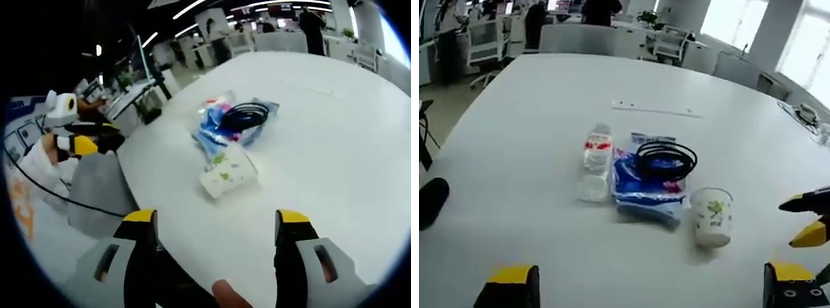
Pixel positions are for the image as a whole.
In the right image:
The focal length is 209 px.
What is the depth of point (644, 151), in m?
0.406
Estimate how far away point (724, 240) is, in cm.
28.3
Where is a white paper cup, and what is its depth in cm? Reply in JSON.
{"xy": [712, 218], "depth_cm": 29.1}
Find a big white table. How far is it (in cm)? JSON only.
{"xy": [528, 168], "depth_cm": 33.2}
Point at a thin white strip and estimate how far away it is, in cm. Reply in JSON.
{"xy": [656, 109], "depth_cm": 60.7}
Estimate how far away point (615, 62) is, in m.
0.889
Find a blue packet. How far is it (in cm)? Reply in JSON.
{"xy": [648, 190], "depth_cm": 34.2}
